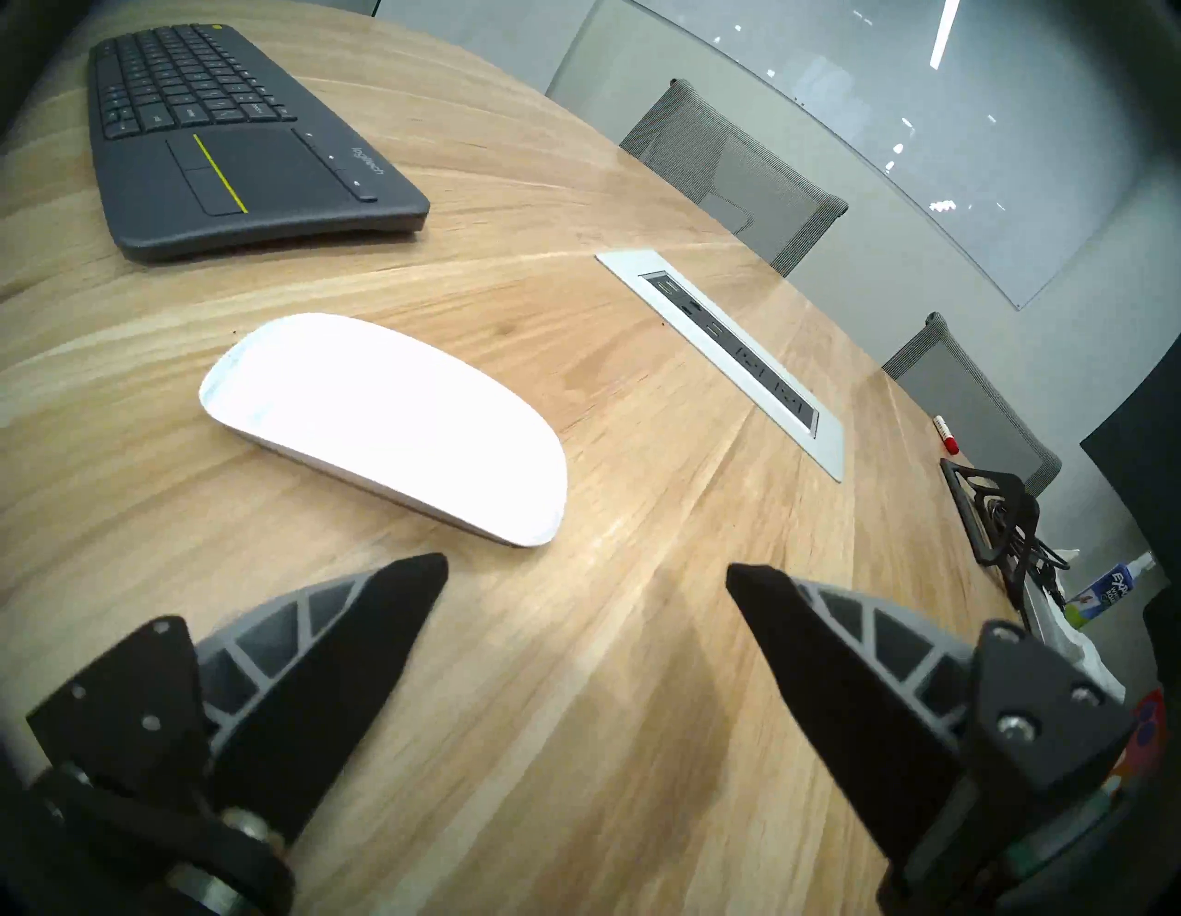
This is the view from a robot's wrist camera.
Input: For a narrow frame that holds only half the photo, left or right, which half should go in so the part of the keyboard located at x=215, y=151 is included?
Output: left
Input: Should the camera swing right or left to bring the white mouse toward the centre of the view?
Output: left
